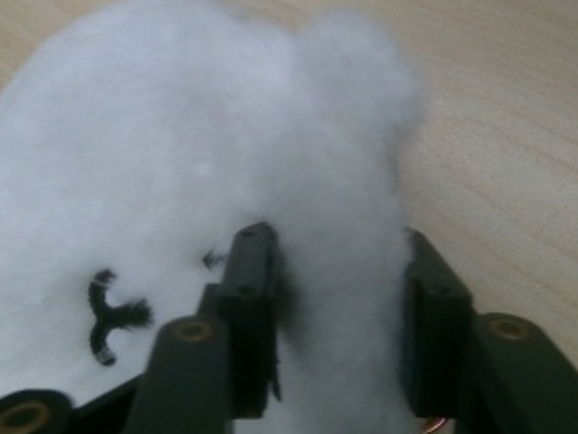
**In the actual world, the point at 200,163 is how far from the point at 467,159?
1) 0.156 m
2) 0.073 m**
2

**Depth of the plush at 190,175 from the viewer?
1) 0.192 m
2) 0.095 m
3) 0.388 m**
2

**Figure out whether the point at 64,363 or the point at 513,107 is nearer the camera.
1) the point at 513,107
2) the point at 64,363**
2

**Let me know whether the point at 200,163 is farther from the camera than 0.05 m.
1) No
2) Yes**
2

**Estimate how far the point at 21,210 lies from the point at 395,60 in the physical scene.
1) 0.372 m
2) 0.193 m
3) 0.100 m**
3

